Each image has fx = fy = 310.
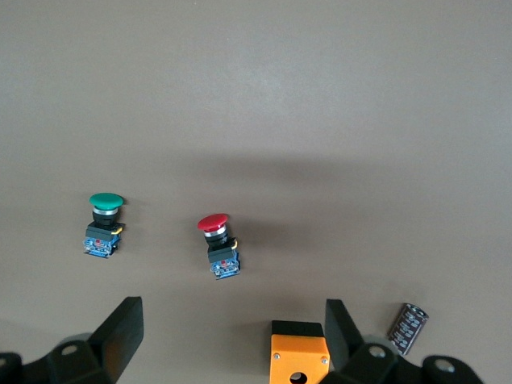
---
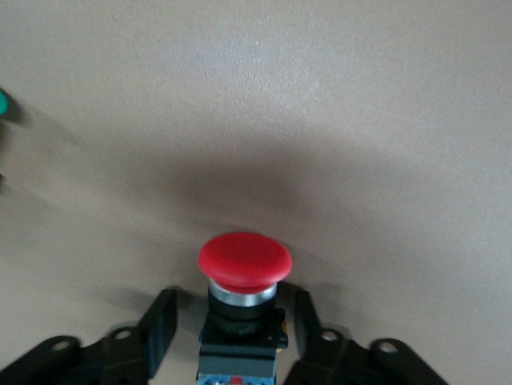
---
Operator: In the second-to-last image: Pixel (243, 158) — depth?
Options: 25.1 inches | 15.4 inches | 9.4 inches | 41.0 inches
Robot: 15.4 inches
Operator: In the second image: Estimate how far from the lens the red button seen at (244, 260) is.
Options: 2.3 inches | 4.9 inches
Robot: 4.9 inches
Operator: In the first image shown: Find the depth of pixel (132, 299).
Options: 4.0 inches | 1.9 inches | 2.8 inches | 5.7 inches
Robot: 5.7 inches
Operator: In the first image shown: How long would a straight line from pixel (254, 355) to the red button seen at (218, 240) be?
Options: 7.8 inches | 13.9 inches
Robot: 7.8 inches
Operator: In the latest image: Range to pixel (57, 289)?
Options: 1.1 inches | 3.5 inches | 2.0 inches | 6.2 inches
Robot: 6.2 inches
